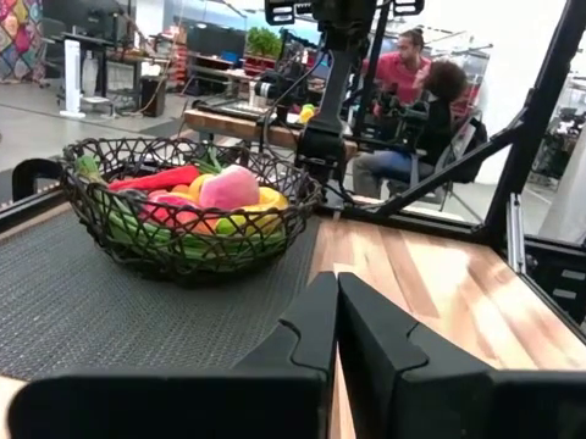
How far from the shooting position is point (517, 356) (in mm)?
422

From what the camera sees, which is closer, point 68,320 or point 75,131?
point 68,320

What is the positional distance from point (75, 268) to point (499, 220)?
69.6 cm

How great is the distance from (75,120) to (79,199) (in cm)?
513.4

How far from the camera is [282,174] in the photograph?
0.603 meters

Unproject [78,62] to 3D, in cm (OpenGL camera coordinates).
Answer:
(-265.1, 194.4, -496.3)

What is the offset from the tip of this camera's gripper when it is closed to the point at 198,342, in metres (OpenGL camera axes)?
(-0.099, -0.091, -0.248)

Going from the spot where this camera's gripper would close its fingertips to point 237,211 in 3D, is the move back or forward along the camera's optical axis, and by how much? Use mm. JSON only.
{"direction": "forward", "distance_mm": 289}

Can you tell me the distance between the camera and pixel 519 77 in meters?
4.679

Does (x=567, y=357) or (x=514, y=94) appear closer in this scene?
(x=567, y=357)

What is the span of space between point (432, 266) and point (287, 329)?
0.593 meters

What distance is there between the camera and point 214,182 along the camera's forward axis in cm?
48.2

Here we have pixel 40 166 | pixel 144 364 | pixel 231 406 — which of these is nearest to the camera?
pixel 231 406

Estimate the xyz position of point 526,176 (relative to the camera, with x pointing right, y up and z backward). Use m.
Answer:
(0.426, 0.079, -0.701)

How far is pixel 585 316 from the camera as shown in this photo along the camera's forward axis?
0.765 metres

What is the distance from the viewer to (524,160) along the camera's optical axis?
69.3 centimetres

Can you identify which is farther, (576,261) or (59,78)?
(59,78)

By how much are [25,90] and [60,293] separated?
21.579ft

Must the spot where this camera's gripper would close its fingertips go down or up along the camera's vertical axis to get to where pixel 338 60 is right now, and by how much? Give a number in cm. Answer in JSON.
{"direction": "up", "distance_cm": 29.8}

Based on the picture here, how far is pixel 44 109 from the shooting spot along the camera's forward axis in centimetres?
496.8

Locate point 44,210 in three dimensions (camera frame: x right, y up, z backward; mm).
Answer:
(-340, 12, -549)

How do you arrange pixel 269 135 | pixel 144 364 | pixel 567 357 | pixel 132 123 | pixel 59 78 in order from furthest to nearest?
pixel 59 78
pixel 132 123
pixel 269 135
pixel 567 357
pixel 144 364

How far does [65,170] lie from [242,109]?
1.700 metres

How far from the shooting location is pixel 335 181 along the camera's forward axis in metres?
0.785

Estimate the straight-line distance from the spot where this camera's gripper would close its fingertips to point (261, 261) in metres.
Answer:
0.358

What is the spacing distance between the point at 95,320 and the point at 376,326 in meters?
0.353

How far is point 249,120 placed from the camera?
180.4 cm
